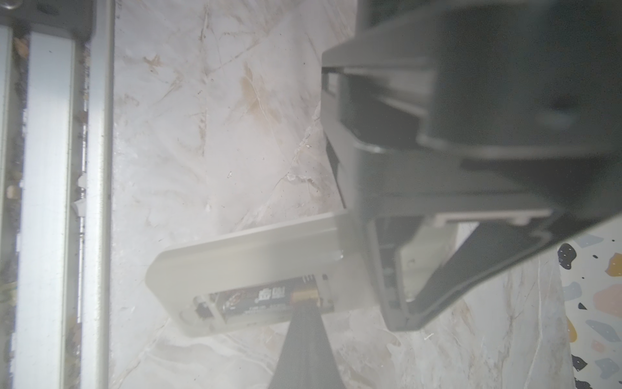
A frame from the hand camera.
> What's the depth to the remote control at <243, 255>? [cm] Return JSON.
{"estimate_cm": 8.5}
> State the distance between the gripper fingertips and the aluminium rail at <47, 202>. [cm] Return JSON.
{"estimate_cm": 17.8}
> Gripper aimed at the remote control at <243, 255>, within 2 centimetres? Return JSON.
{"estimate": false}
